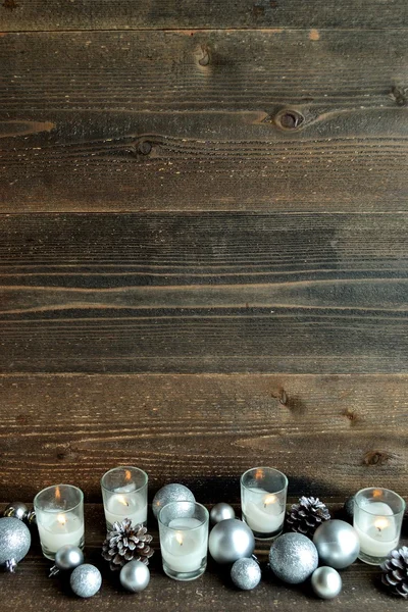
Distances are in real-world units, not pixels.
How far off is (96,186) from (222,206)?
194 millimetres

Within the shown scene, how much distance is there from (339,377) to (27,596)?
55 cm

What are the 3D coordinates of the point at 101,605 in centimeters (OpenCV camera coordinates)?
(-14, 40, 85)

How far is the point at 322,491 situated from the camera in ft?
3.49

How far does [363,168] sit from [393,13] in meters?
0.21

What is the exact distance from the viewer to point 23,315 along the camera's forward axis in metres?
1.01

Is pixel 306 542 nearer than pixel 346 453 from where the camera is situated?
Yes

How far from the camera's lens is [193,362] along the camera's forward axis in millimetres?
1020

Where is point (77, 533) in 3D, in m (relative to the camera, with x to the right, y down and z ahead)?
(-0.19, 0.33, 0.93)

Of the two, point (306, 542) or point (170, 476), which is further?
point (170, 476)

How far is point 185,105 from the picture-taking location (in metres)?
0.93

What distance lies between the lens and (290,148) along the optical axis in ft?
3.10

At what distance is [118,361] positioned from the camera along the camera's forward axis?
3.35 ft

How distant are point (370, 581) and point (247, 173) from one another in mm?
612

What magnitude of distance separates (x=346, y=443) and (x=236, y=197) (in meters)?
0.44

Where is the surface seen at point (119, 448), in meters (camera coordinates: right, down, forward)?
(-0.14, 0.23, 1.05)

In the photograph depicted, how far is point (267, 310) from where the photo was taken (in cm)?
100

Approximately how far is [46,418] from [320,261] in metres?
0.51

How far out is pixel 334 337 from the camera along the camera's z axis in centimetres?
100

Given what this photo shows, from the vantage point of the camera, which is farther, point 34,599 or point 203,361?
point 203,361

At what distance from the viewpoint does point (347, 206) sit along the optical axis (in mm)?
963
